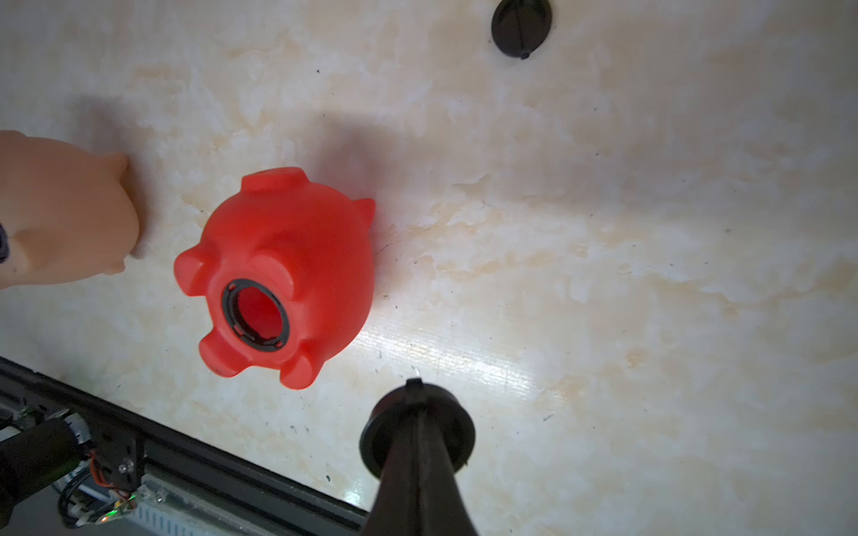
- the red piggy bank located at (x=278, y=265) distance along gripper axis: 6.7 centimeters
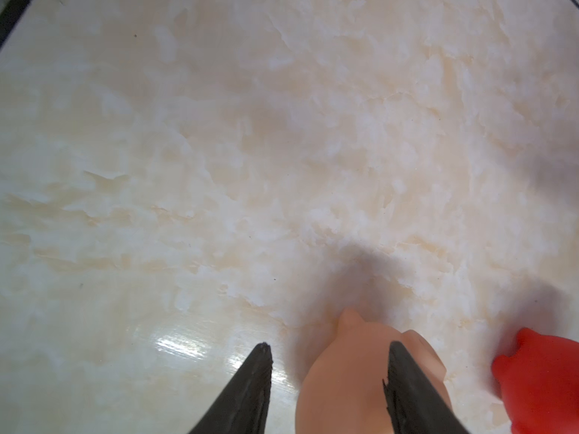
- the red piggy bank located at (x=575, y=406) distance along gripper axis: 6.6 centimeters
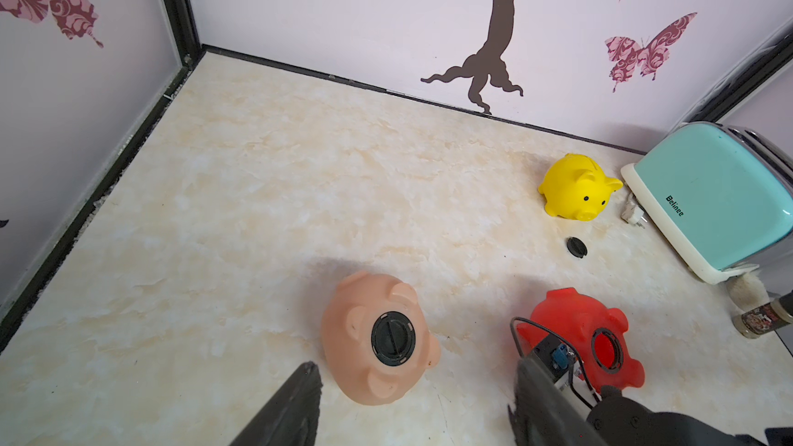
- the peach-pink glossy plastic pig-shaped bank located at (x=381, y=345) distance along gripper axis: 13.2 centimeters
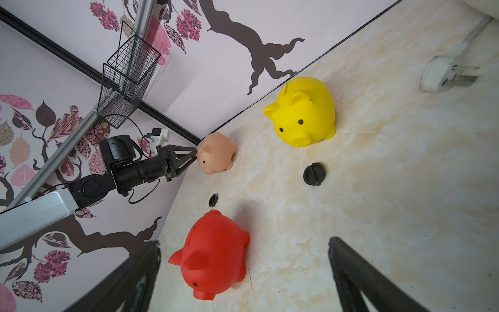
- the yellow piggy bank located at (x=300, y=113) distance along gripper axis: 19.8 centimeters
